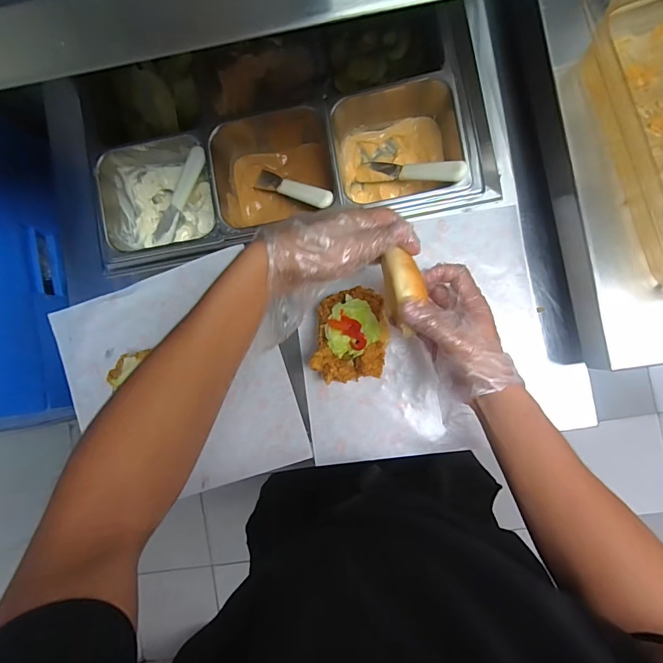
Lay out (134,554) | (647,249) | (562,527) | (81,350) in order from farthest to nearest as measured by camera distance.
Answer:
(81,350), (647,249), (562,527), (134,554)

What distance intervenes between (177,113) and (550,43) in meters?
0.467

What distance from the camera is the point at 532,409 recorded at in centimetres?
36.9

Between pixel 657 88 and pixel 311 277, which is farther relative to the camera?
pixel 657 88

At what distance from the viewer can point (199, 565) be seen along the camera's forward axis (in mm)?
1278

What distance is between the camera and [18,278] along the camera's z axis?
1.976ft

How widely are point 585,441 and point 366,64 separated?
4.482 feet

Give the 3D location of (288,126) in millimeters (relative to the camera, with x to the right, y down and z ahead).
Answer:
(-62, -294, 575)

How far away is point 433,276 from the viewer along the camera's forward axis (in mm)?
406

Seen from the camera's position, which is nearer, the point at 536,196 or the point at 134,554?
the point at 134,554

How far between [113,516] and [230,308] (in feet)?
0.522

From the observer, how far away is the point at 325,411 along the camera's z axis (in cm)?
53.6

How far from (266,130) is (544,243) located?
0.410 m

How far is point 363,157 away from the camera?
60.7cm

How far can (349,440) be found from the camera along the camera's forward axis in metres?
0.531

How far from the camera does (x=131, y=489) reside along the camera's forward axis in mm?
273

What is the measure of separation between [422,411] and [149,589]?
1.271 meters

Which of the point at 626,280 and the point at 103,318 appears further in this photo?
the point at 103,318

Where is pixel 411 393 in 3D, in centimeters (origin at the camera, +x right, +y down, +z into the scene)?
(10.5, 8.1, 52.1)

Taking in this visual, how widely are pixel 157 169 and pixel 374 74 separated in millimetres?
353

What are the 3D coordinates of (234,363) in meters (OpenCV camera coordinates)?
(-0.078, 0.026, 0.321)

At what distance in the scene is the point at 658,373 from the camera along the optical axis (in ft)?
3.964

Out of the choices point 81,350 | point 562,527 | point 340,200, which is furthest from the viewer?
point 81,350
